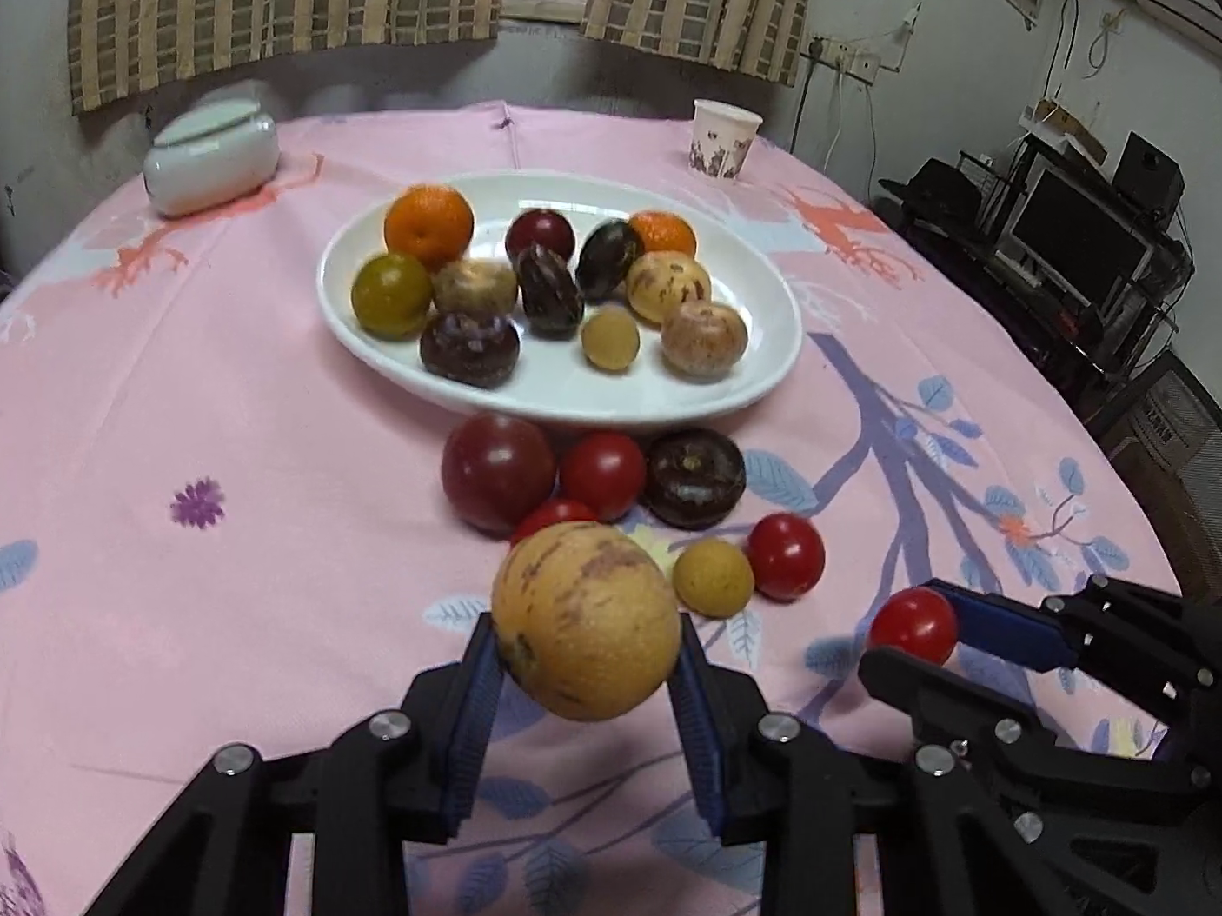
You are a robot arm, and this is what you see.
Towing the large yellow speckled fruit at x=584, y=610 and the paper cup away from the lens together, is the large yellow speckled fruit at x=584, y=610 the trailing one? Yes
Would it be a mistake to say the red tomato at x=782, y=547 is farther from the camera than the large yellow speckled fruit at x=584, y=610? No
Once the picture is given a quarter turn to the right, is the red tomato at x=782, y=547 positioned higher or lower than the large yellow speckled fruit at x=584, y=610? Lower
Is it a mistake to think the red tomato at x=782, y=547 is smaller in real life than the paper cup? No
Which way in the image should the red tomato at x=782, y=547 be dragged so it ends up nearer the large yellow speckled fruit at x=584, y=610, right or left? Left
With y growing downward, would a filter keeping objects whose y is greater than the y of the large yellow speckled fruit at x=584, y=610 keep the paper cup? No
